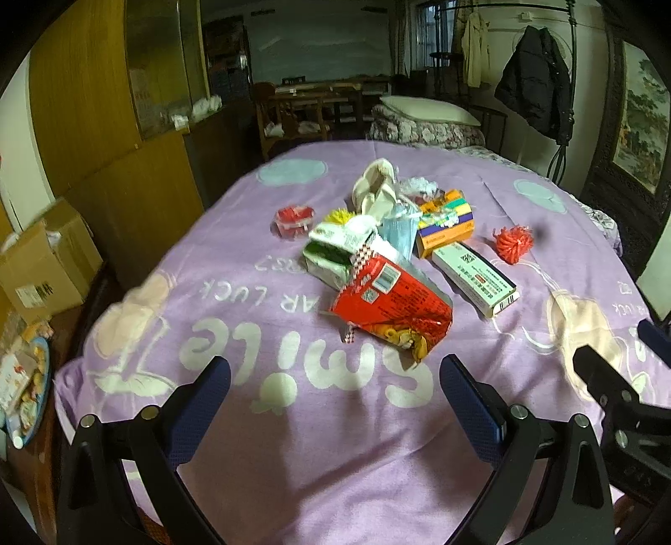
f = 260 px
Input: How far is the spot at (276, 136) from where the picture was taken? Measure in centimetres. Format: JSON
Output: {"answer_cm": 136}
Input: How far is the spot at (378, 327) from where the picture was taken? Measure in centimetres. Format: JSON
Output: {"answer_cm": 21}
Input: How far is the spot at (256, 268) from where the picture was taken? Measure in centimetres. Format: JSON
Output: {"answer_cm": 30}
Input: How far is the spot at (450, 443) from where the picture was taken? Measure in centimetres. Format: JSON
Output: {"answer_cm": 16}
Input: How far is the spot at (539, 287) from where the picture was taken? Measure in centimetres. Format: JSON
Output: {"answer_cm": 26}
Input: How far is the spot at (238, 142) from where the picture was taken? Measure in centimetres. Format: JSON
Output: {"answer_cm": 125}
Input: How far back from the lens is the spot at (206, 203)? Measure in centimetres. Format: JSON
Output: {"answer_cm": 66}
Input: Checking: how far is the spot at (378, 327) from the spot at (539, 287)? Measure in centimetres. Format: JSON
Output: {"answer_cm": 23}
